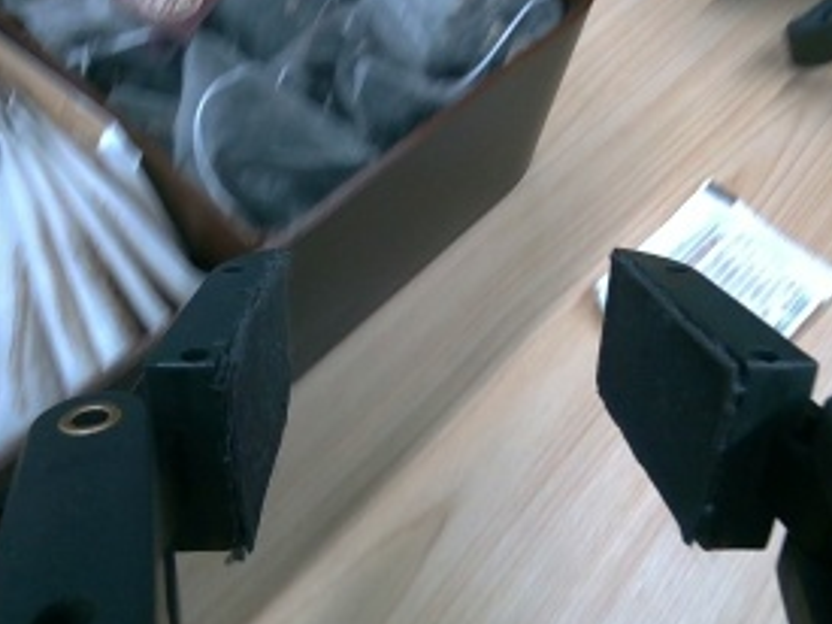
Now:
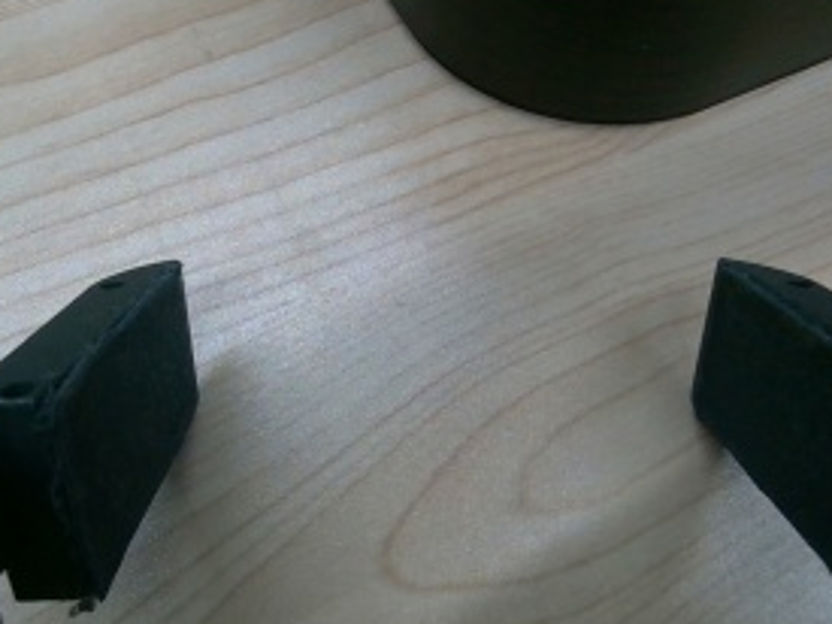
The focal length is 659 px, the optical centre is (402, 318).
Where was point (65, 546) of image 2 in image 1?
on the gripper
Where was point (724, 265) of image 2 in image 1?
on the gripper
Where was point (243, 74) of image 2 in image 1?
out of view
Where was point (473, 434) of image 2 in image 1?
out of view
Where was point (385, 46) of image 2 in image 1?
out of view
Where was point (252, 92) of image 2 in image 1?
out of view
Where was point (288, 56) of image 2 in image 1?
out of view
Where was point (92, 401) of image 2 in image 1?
on the gripper
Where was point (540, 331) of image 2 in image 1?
out of view
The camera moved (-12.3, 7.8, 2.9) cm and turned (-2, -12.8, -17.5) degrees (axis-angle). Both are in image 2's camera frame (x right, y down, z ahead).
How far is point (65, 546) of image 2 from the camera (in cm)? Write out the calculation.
Same point in image 1: it moves with the camera, so can't triangulate
Estimated depth ≈ 6.3 cm
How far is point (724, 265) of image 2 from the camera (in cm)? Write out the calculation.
Same point in image 1: it moves with the camera, so can't triangulate
Estimated depth ≈ 8.6 cm
